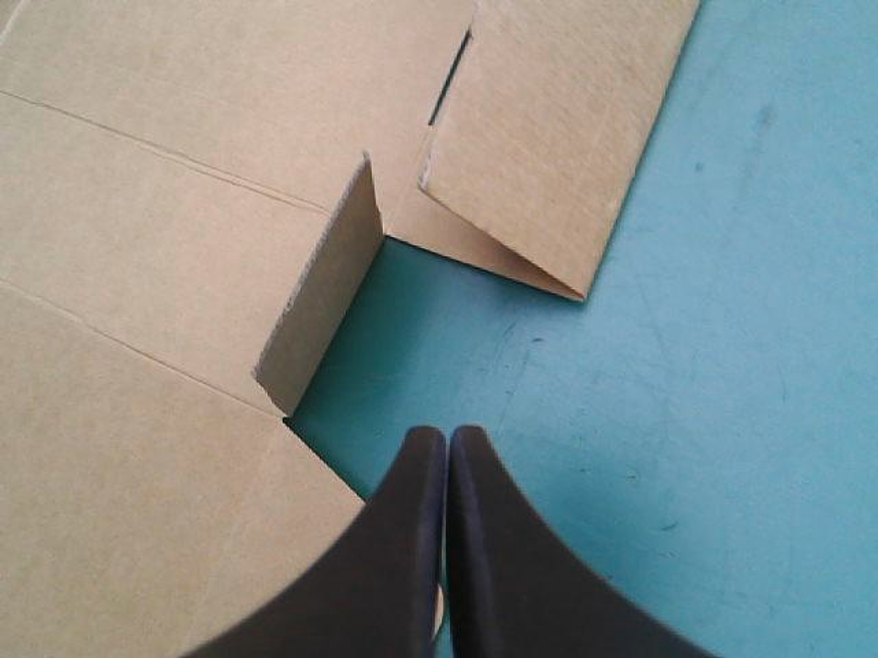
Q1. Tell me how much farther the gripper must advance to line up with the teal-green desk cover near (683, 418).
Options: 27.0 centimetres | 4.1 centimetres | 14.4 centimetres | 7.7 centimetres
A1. 14.4 centimetres

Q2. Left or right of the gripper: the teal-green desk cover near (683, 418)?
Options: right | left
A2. right

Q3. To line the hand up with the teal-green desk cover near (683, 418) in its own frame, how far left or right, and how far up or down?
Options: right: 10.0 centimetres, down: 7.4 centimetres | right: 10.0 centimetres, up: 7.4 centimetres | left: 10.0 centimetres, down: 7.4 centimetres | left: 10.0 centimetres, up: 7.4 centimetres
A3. right: 10.0 centimetres, down: 7.4 centimetres

